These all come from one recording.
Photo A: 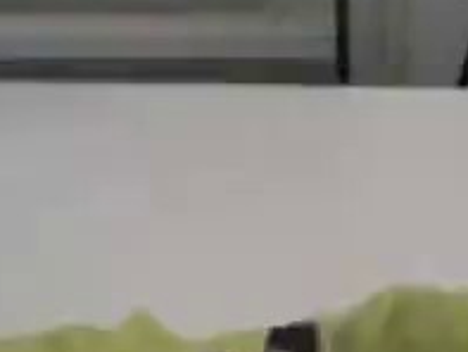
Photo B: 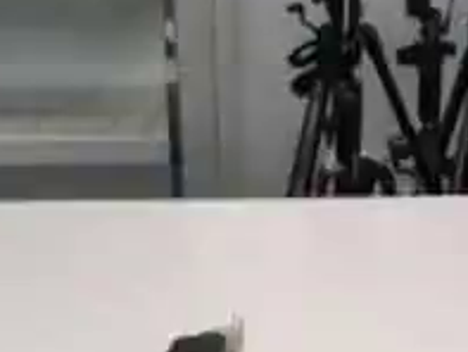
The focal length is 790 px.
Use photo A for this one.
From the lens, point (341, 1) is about 100 centimeters away.
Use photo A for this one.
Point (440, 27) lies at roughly 159 centimeters from the camera.
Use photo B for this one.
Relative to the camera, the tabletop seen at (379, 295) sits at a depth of 54 centimeters.
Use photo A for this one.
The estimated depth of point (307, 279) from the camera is 38 centimeters.
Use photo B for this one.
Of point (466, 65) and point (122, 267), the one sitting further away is point (466, 65).
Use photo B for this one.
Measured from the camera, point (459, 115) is 134 centimeters away.
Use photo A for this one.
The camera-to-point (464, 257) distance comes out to 38 centimeters.
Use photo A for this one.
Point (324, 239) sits 42 centimeters from the camera.
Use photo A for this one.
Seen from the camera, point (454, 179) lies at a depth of 47 centimeters.
